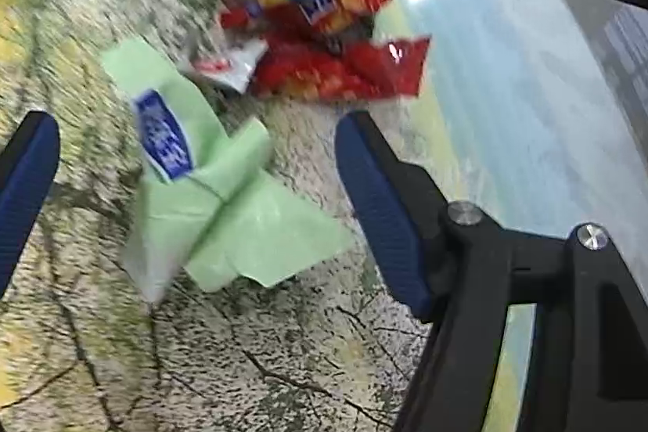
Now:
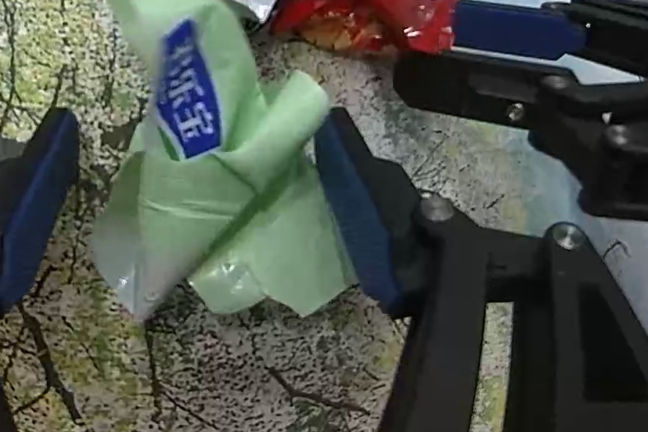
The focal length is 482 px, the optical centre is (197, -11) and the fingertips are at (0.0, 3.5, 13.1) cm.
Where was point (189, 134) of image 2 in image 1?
[170, 165]
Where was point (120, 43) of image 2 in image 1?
[129, 108]
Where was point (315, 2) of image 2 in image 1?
[286, 67]
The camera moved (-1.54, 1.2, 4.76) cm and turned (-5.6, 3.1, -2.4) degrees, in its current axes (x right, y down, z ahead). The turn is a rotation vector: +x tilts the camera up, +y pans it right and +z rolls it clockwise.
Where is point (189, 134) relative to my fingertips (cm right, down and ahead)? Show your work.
In image 1: (170, 165)
Lens distortion: small
Corrected for the turn = (170, 165) rotated by (5.6, -3.1, 2.4) degrees = (139, 112)
Parallax in x = 139 - 189 = -50 px
Pixels from centre = 139 - 197 = -58 px
Depth = (focal length * move right - pixels from centre * move ahead) / parallax = (482 * (-1.54) - (-58) * 4.76) / (-50) = (-742.28 - (-276.08)) / (-50) = -466.2 / (-50) = 9.3 cm
Right of the camera = (x - centre x) * depth / focal length = (189 - 197) * 9.3 / 482 = -0.2 cm
Down from the camera = (y - centre y) * depth / focal length = (134 - (-11)) * 9.3 / 482 = 2.8 cm
From the fingertips = (right, down, depth) - fingertips = (-0.2, 2.8, 9.3) - (0.0, 3.5, 13.1) = (-0.2, -0.7, -3.8) cm
If I closed now, would that point be between the fingertips? maybe
